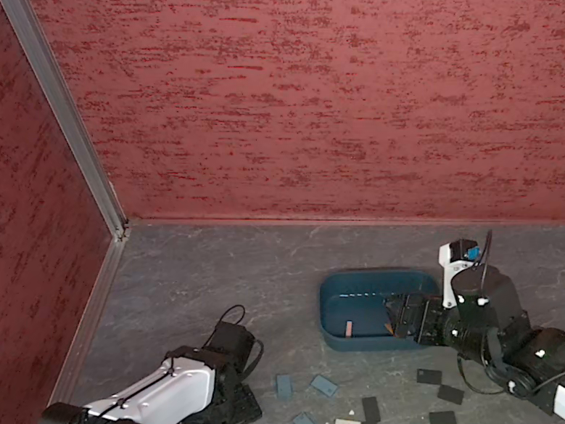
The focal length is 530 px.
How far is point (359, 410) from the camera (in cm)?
94.2
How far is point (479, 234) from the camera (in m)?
1.22
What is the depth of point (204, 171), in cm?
115.0
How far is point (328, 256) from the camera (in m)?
1.17
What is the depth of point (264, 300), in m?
1.09
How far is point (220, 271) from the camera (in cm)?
114.7
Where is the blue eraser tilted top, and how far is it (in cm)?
(323, 384), 96.9 cm
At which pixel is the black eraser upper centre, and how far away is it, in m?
(370, 404), 0.948 m
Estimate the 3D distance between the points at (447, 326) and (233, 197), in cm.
69.6
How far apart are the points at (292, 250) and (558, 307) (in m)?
0.58
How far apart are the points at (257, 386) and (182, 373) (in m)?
0.37
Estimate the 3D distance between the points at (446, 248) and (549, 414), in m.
0.25
